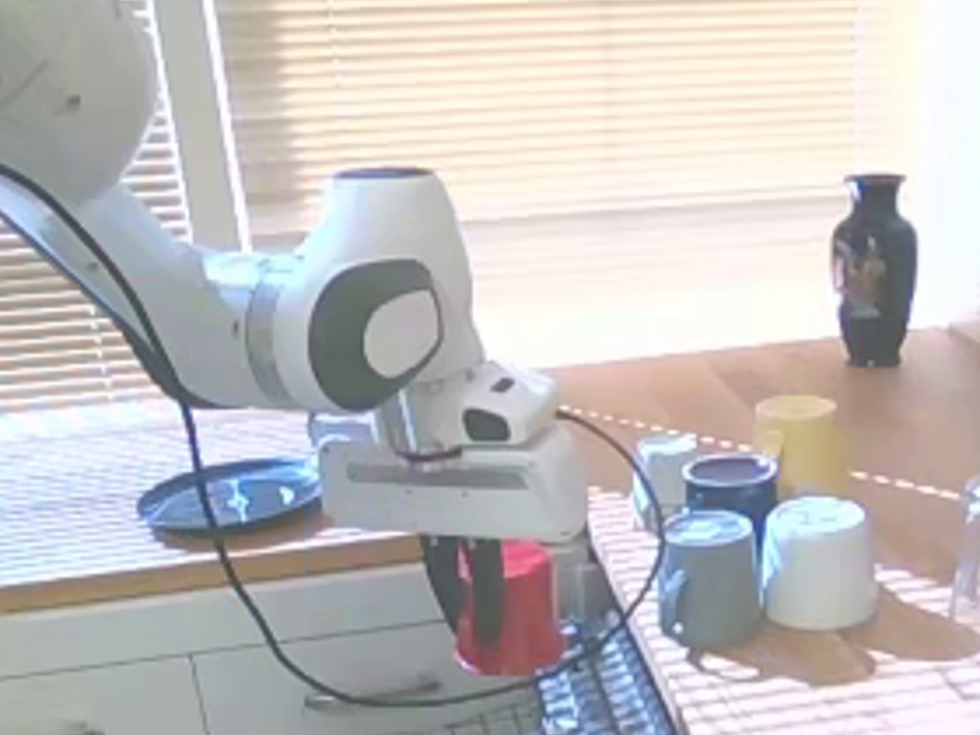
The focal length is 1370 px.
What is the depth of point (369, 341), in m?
0.798
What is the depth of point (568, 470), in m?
0.928
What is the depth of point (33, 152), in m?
0.614
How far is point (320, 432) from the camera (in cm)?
97.0
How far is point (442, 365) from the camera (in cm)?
88.8
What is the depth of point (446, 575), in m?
0.995
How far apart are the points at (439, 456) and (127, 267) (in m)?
0.231
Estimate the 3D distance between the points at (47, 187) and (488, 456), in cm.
33.7
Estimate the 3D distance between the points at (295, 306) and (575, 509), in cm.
24.3
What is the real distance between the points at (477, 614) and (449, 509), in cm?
9.0
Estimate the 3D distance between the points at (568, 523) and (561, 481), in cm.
3.0
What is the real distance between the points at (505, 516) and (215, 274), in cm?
24.5
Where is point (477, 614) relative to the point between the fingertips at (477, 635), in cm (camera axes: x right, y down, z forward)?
0.3, -1.7, -2.7
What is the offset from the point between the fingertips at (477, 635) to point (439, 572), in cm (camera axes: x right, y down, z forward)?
-2.4, -4.7, -3.3
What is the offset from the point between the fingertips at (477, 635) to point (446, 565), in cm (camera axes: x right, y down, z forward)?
-1.8, -5.2, -3.9
